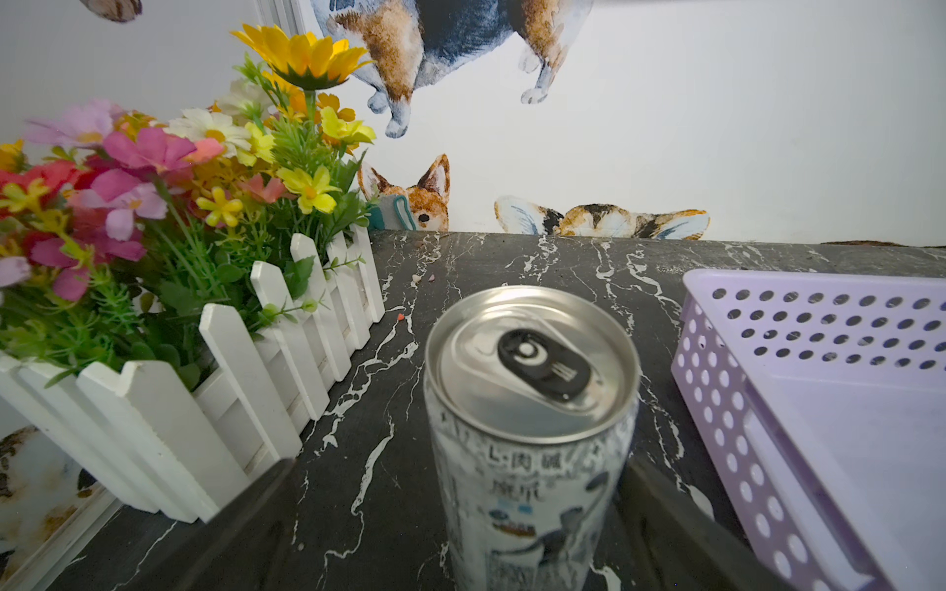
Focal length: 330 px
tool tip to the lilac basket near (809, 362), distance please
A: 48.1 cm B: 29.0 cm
B
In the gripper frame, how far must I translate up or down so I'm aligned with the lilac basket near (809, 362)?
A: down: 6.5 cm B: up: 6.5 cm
A
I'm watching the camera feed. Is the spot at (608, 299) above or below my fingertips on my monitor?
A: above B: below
A
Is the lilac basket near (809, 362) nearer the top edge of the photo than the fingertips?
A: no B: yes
B
